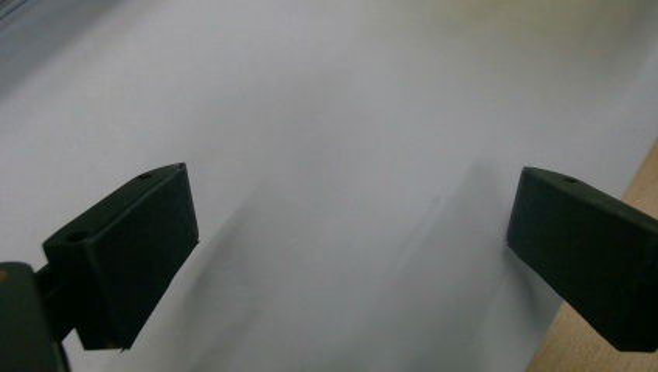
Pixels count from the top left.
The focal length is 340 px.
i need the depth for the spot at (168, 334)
About 10.3 cm from the camera.

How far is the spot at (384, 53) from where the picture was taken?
Maybe 13.4 cm.

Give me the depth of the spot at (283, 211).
Roughly 11.4 cm from the viewpoint.

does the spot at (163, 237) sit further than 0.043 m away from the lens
yes

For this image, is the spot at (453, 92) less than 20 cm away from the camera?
yes

